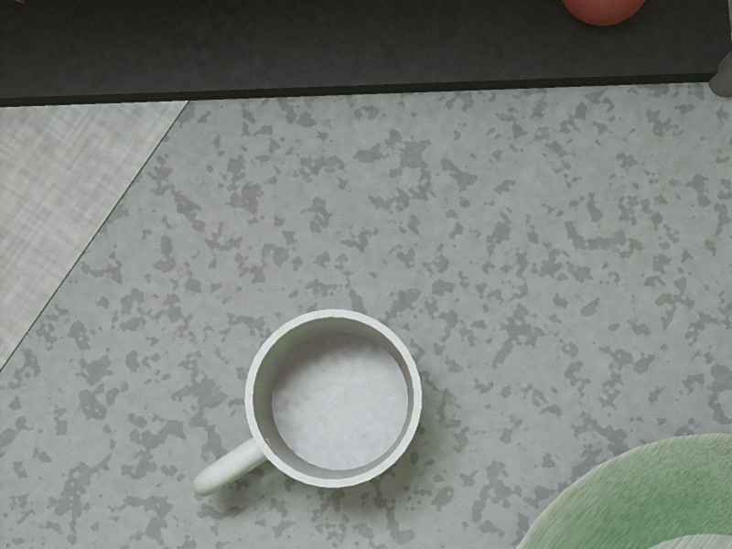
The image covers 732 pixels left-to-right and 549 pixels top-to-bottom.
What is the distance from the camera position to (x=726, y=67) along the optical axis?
46.9cm

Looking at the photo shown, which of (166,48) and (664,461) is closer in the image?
(664,461)

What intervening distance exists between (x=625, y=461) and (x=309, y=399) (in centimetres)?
14.7

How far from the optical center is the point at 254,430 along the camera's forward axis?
0.40 meters

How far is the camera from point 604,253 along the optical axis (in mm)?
485

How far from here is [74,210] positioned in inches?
19.23

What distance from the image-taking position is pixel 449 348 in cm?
48.0

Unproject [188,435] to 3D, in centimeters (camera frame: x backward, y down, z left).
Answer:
(-47.5, 7.6, 8.4)

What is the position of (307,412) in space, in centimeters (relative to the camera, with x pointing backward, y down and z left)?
(-47.2, 6.5, 2.7)

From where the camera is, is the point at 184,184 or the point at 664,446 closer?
the point at 664,446

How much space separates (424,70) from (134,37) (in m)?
0.14

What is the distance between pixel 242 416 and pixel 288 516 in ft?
0.17

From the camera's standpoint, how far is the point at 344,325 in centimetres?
43.8

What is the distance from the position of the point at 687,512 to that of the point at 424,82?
236 millimetres

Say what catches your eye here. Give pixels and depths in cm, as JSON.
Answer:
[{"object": "mug", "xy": [325, 403], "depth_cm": 47.2}]

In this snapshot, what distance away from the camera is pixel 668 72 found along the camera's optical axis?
0.48 meters

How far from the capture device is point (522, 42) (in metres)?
0.48
